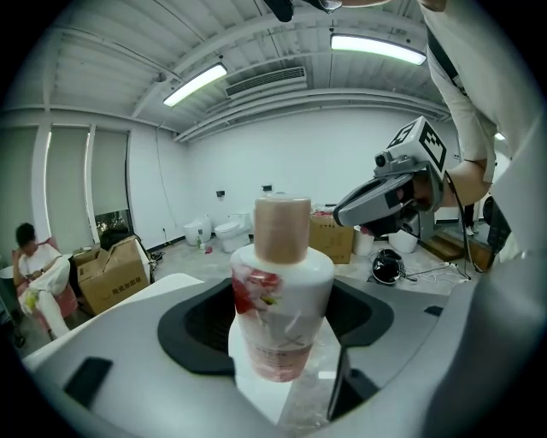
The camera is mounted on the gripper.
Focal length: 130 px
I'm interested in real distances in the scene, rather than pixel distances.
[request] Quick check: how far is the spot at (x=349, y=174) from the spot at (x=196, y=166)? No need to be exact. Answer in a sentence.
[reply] The distance separating the spot at (x=349, y=174) and the spot at (x=196, y=166) is roughly 3.4 meters.
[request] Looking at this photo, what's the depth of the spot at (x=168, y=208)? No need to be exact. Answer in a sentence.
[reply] The range from the camera to the spot at (x=168, y=208) is 2.4 meters.
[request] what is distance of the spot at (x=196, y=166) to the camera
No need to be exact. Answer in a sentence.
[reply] The spot at (x=196, y=166) lies at roughly 2.8 meters from the camera.
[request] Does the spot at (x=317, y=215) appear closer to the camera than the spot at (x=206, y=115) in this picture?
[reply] Yes.
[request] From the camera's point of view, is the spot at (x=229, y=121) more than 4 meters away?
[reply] No.
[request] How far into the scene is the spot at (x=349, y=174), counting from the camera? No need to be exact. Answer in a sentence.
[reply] The depth at the spot at (x=349, y=174) is 2.0 meters.
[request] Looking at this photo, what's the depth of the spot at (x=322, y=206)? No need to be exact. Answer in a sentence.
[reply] The spot at (x=322, y=206) sits 2.0 meters from the camera.
